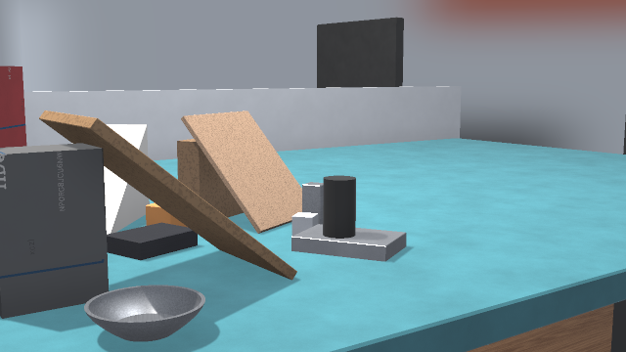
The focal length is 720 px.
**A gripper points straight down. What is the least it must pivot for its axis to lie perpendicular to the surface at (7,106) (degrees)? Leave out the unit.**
90

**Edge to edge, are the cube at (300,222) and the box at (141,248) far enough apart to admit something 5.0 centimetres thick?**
Yes.

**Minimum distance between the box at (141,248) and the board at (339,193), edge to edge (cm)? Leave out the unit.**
9.9

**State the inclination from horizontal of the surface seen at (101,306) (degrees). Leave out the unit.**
51

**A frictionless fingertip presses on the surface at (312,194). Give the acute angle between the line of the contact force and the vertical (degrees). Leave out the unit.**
90

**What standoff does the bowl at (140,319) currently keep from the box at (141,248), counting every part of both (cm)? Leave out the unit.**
15.4

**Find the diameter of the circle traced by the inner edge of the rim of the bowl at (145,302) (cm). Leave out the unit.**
7.4

